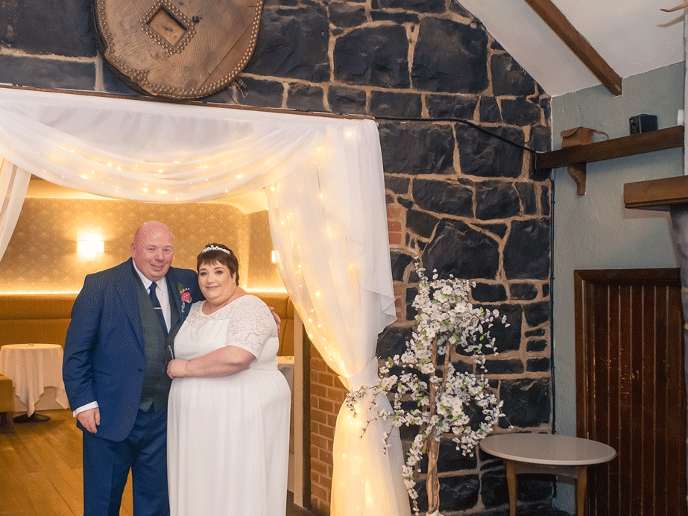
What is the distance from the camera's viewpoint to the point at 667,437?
4.28 metres

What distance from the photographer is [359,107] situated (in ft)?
13.9

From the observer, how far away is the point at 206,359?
9.91 ft

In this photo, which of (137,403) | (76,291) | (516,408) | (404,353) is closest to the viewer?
(137,403)

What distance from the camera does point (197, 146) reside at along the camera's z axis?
367 centimetres

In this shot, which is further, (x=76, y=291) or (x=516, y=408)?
(x=76, y=291)

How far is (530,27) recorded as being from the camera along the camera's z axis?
4.56 m

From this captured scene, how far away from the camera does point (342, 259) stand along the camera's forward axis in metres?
4.02

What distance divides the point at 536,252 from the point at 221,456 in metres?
2.61

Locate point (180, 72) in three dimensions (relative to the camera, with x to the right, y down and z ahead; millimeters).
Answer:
(-784, -888, 3605)

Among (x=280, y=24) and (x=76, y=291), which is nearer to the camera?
(x=280, y=24)

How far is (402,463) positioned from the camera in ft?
13.4

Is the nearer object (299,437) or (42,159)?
(42,159)

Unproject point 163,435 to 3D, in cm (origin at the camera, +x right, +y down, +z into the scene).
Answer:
(-80, 79, 331)

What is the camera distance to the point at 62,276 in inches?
330

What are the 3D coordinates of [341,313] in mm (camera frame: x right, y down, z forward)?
(-18, 292, 4010)

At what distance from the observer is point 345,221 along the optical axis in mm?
3987

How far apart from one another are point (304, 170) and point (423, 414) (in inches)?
54.6

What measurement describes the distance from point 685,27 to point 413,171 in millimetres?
1456

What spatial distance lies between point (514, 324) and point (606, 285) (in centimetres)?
56

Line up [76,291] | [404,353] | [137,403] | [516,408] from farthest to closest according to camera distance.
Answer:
[76,291] > [516,408] > [404,353] > [137,403]

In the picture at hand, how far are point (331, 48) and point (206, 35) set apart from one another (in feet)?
2.56

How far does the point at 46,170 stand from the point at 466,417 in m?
2.29
